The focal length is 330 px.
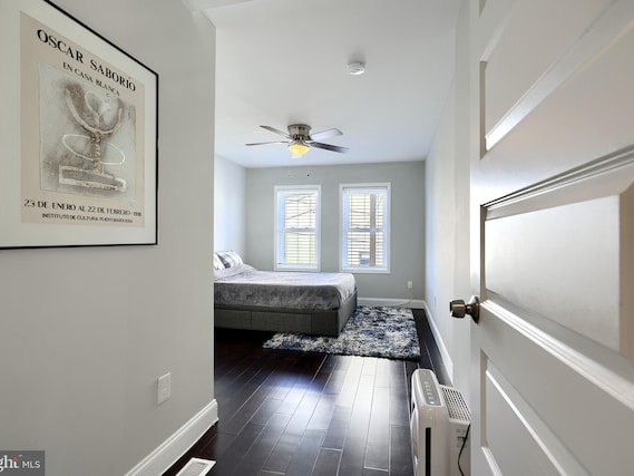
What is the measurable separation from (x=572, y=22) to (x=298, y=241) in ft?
18.6

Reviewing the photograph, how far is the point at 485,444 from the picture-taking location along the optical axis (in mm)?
785

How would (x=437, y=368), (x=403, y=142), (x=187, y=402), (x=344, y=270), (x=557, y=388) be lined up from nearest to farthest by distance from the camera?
(x=557, y=388)
(x=187, y=402)
(x=437, y=368)
(x=403, y=142)
(x=344, y=270)

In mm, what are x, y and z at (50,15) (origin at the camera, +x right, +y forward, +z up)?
(-875, 1106, 733)

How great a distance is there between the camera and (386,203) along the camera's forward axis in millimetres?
5697

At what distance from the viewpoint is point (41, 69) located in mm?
1079

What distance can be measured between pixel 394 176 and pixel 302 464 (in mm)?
4684

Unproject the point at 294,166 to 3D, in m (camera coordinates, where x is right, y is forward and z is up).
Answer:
(-0.39, 5.91, 1.28)

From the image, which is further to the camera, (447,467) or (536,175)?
(447,467)

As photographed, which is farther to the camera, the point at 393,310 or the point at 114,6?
the point at 393,310

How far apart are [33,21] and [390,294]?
5291mm

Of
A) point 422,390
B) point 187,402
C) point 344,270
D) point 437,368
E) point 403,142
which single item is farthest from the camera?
point 344,270

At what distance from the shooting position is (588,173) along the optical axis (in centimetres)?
41

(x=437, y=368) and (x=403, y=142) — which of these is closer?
(x=437, y=368)

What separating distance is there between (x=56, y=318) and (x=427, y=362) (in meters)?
2.83

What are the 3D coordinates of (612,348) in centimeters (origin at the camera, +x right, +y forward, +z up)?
(33, 37, -12)

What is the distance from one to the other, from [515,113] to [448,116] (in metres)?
2.53

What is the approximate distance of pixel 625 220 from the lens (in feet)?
1.15

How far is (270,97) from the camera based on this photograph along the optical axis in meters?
3.06

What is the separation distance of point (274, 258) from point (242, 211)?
104cm

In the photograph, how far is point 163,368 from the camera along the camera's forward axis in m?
1.67

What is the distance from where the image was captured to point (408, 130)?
156 inches

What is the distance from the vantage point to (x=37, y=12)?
1.07 meters
